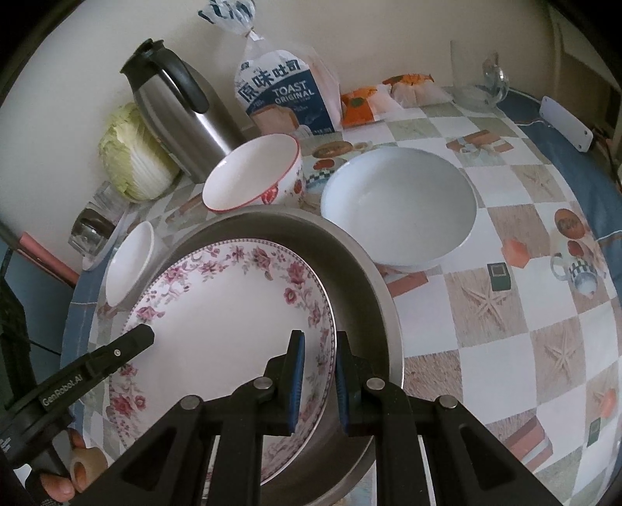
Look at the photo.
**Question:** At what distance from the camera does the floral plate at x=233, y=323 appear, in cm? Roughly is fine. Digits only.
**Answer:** 17

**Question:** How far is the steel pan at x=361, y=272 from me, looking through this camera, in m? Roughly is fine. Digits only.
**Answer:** 0.13

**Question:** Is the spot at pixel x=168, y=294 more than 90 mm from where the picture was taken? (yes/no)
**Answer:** yes

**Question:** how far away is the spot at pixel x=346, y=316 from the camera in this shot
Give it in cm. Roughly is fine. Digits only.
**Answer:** 13

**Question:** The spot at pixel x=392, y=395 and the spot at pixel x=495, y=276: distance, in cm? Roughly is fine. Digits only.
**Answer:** 15

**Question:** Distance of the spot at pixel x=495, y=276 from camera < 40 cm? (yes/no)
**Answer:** yes

